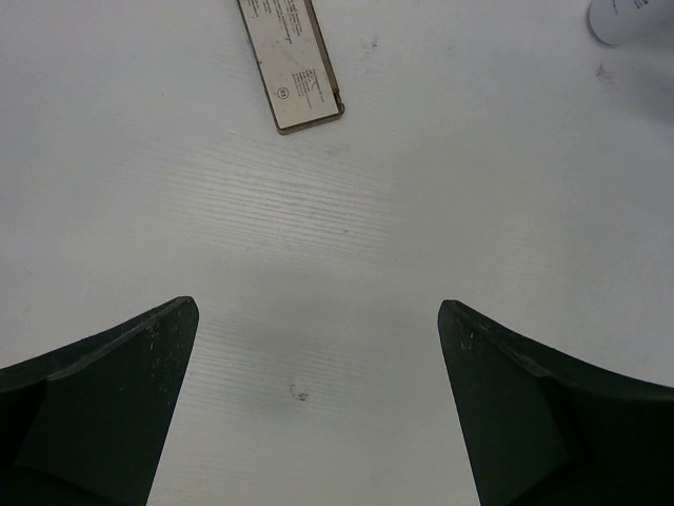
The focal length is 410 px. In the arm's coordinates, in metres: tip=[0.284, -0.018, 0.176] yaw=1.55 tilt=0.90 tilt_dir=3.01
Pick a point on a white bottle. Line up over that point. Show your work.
White bottle: pixel (616, 20)
Going straight down, the gripper lands at: (296, 285)
Error right in the image: about 0.241 m
Error up in the image: about 0.204 m
Image right, in the arm's axes = (cos(yaw), sin(yaw)) = (cos(1.55), sin(1.55)) = (0.021, 1.000)
Image up, in the arm's axes = (-sin(yaw), cos(yaw)) = (-1.000, 0.021)
Move = error right * image right + error up * image up = 0.241 * (0.021, 1.000) + 0.204 * (-1.000, 0.021) = (-0.199, 0.245) m
Target = tip + move = (0.284, -0.018) + (-0.199, 0.245) = (0.085, 0.227) m
Length of the move = sqrt((-0.199)^2 + 0.245^2) = 0.316 m
Lined up before moving (within 0.02 m)? 0.316 >= 0.02, so no
